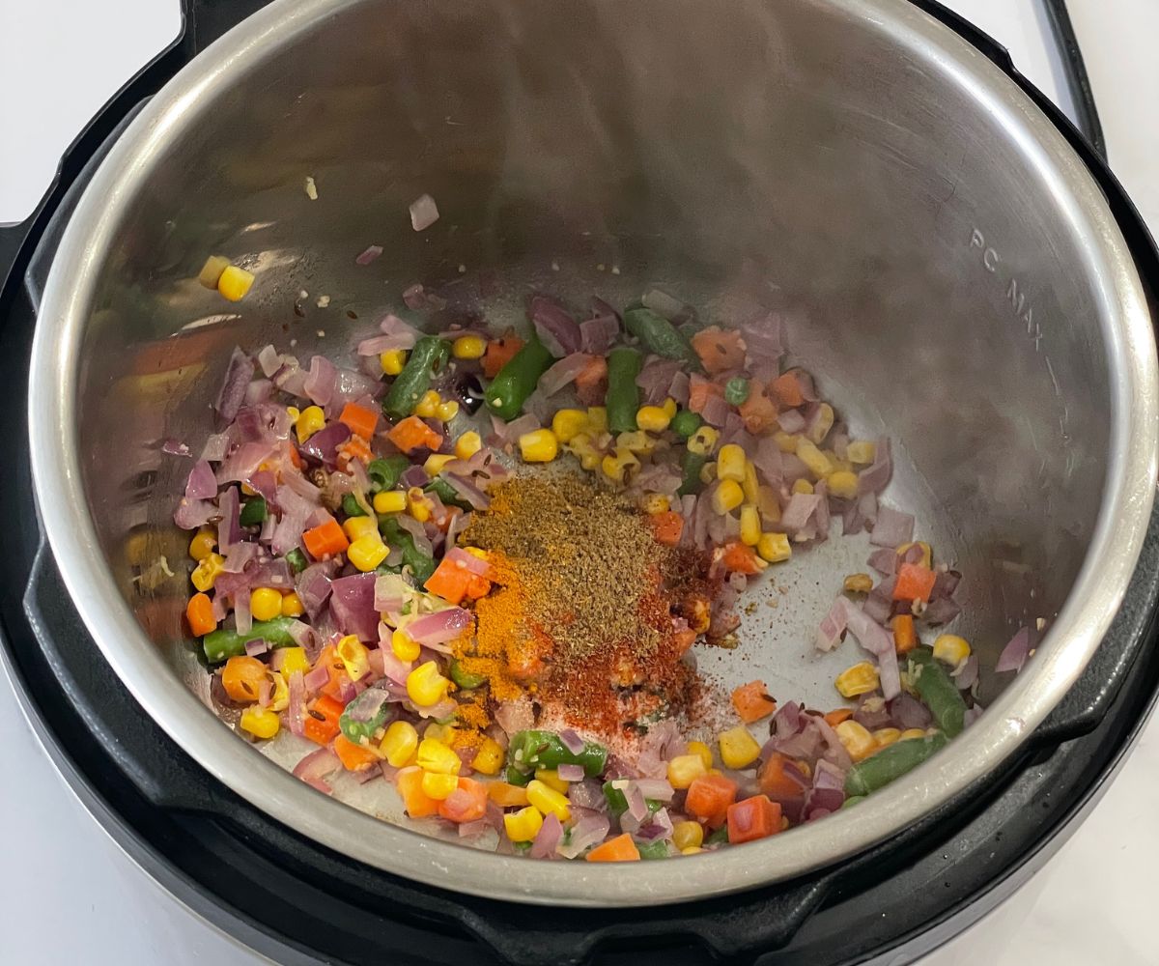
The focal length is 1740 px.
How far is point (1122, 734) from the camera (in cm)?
33.4
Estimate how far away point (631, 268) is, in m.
0.469
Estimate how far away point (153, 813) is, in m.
0.326
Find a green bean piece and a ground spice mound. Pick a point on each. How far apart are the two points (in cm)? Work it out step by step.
Green bean piece: at (552, 752), depth ~ 40.4 cm
Ground spice mound: at (579, 605), depth ~ 42.8 cm
Difference in the image plane ~ 3.4 cm
Depth difference = 42.8 - 40.4 = 2.4 cm
Straight-line distance = sqrt(difference in the image plane**2 + depth difference**2) = sqrt(3.4**2 + 2.4**2) = 4.2 cm
